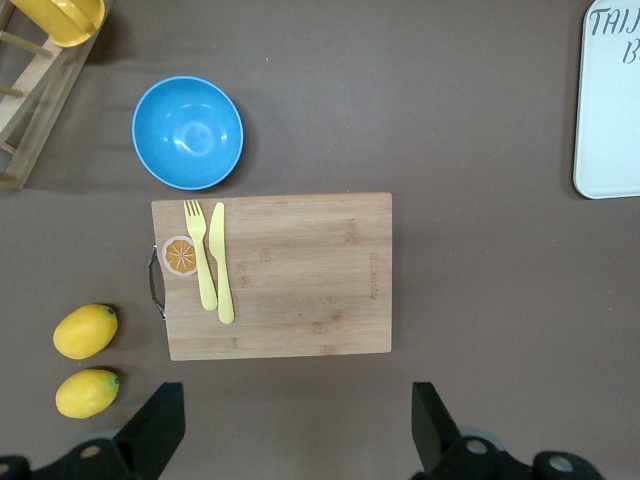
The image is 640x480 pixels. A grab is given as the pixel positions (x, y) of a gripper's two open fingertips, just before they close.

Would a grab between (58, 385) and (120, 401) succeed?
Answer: Yes

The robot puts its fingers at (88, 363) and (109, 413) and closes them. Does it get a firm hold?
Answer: Yes

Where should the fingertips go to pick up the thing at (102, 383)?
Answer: [[66, 370], [114, 410]]

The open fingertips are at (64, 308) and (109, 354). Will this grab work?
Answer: Yes

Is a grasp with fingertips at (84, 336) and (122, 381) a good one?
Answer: No

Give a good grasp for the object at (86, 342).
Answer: [[69, 306], [109, 352]]

